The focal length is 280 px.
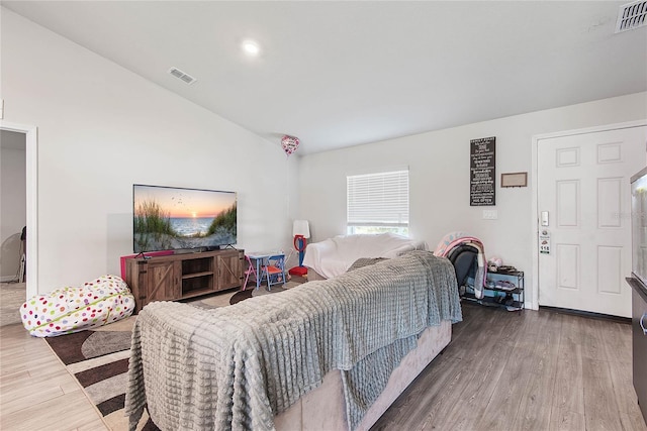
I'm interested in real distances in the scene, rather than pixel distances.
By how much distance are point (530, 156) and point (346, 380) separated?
356 cm

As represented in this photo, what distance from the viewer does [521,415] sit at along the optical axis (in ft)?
5.31

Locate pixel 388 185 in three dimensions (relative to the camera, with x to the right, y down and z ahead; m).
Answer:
(1.07, -0.50, 4.65)

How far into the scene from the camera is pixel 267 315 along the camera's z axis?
1.01 meters

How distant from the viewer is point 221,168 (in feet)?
14.9

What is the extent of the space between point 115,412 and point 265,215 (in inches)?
146

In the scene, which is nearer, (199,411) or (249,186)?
(199,411)

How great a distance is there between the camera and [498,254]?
3.64 metres

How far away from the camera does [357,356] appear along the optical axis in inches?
50.3

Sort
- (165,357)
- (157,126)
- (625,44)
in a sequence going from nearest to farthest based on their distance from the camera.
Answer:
(165,357) < (625,44) < (157,126)

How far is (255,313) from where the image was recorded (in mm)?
1042

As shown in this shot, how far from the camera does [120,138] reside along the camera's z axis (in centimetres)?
355

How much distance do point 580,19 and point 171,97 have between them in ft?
14.6

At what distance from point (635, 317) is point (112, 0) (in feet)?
14.9

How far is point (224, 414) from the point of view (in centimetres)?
85

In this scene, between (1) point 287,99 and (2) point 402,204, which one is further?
(2) point 402,204

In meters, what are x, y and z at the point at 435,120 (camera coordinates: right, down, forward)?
(1.51, -1.28, 3.81)

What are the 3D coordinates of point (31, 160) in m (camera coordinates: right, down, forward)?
(-3.07, -0.57, 2.98)

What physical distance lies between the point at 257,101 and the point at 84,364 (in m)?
3.34

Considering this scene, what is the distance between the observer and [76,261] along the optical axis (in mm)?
3246

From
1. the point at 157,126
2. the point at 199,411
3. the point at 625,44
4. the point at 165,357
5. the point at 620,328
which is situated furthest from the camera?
the point at 157,126

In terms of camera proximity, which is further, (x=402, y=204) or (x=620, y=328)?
(x=402, y=204)

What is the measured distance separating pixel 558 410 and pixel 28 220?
4.81 m
